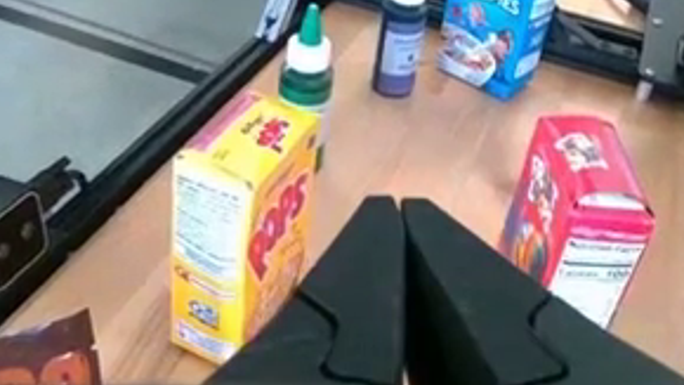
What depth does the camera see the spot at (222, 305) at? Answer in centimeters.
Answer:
Roughly 37.1 centimeters.
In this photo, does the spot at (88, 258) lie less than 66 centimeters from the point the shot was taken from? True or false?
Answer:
true
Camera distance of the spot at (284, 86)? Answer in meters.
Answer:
Looks like 0.488 meters.
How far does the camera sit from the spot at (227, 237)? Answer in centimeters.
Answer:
34.3 centimeters from the camera.
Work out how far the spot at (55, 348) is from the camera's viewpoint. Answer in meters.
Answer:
It's roughly 0.268 meters from the lens.
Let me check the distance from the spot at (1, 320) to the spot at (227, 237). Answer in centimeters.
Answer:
Straight line: 15.6 centimeters.
